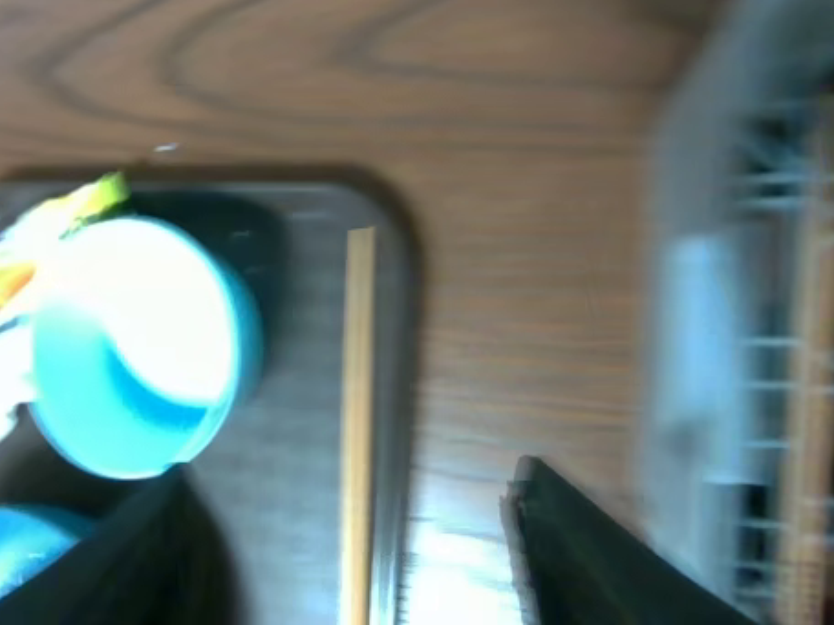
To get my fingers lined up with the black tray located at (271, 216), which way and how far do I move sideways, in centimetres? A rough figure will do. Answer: left by 4cm
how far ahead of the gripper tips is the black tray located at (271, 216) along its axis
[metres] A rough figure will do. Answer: approximately 0.22m
